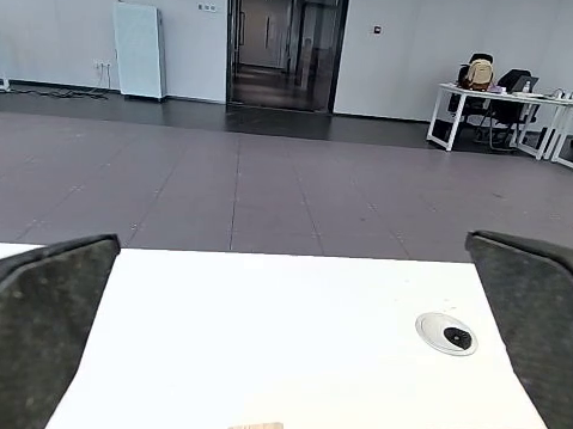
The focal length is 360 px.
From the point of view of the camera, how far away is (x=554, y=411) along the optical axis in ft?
0.19

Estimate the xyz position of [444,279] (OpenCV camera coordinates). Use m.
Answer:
(0.214, 0.087, 0.471)

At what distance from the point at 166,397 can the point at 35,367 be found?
244mm

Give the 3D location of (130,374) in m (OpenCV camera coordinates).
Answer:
(-0.125, 0.130, 0.297)

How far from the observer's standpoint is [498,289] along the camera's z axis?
0.08 m

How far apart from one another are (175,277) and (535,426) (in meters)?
0.38

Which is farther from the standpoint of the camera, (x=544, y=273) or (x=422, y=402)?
(x=422, y=402)

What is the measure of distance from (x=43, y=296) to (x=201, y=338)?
288 mm

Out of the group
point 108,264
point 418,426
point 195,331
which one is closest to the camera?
point 108,264

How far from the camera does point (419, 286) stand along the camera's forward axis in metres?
0.45

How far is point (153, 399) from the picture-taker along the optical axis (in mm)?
276

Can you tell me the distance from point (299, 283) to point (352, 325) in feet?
0.29

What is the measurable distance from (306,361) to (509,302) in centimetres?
27.4

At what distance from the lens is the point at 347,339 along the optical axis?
349 mm

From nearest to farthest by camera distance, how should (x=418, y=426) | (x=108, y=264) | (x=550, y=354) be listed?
(x=550, y=354) → (x=108, y=264) → (x=418, y=426)

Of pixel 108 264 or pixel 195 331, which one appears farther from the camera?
pixel 195 331

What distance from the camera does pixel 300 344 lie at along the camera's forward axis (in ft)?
1.11

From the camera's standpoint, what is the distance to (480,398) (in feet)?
0.96

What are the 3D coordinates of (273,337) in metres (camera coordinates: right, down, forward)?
(-0.013, 0.119, 0.346)

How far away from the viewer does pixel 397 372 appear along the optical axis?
0.32 metres

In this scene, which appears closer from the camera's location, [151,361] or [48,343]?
[48,343]

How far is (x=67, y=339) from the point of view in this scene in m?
0.08

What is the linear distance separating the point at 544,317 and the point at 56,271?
0.309ft
